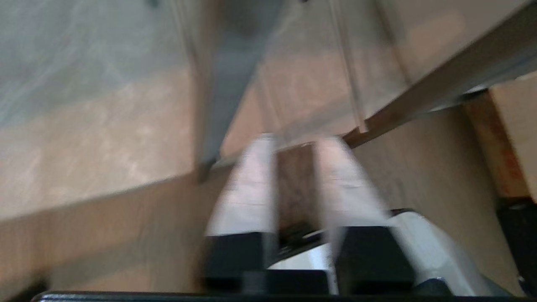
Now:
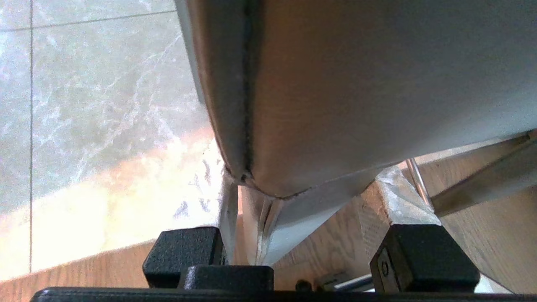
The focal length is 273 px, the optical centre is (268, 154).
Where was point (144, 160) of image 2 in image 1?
[88, 107]
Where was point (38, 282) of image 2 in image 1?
out of view
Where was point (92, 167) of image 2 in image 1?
[19, 110]
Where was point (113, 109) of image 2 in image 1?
[41, 42]
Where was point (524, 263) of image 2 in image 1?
[447, 213]
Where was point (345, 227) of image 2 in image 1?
[305, 183]
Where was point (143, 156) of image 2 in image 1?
[86, 101]
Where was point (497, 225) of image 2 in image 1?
[432, 182]
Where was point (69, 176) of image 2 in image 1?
out of view
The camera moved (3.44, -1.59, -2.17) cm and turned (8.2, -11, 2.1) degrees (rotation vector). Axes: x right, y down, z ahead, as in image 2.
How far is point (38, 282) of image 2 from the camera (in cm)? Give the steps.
Match in image 1: out of view, so can't triangulate
Depth by eye ≈ 50.1 cm
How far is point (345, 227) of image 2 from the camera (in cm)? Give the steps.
Match in image 1: (305, 183)
Lens distortion: small
With the camera's turn undone = (305, 183) rotated by (-8.2, 11, -2.1) degrees = (364, 223)
Shift in x = 364 - 345 = 19 px
Pixels from centre = 364 - 268 = 96 px
Depth = (focal length × move right - pixels from centre × move ahead) / shift = (273 × 3.44 - 96 × (-2.17)) / 19 = (939.12 - (-208.32)) / 19 = 1147.44 / 19 = 60.4 cm
